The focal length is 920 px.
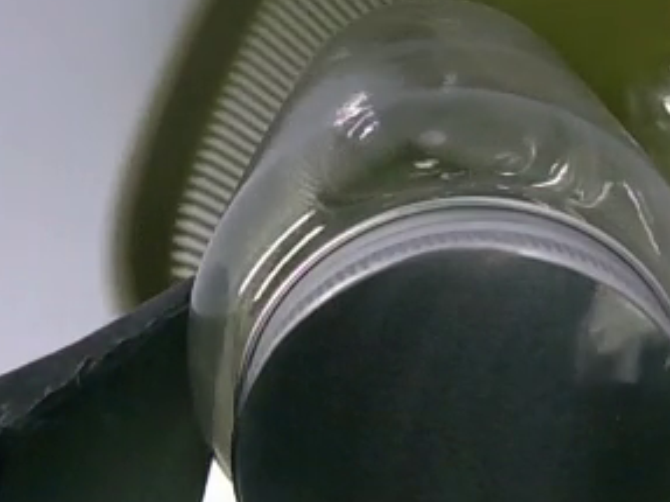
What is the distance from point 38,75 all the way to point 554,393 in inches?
12.85

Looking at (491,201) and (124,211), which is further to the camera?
(124,211)

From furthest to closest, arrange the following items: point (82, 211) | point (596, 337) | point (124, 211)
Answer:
point (82, 211)
point (124, 211)
point (596, 337)

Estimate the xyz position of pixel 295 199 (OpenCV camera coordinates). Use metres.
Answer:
(-0.005, -0.006, 0.115)

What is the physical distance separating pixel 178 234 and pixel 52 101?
104 millimetres

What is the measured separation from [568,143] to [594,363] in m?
0.030

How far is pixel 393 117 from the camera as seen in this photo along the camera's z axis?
0.382 ft

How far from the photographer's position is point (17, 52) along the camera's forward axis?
369 millimetres

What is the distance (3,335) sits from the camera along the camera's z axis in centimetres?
49.3

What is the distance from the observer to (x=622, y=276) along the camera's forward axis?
9.6 cm

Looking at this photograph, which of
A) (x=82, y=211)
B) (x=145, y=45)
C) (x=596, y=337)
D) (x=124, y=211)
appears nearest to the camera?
(x=596, y=337)

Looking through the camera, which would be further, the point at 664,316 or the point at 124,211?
the point at 124,211

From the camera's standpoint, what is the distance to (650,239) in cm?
11.0

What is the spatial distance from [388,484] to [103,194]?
0.362 meters

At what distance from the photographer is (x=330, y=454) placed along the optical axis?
0.333 ft

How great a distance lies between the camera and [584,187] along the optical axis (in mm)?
110

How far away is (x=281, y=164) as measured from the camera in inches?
4.86

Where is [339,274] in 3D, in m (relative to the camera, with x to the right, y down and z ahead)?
(0.001, 0.002, 0.097)

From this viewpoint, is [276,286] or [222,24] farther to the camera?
[222,24]

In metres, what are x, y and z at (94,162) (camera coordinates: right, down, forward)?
(-0.104, -0.040, 0.426)

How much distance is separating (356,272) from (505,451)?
26mm

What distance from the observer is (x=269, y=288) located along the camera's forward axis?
0.351 feet
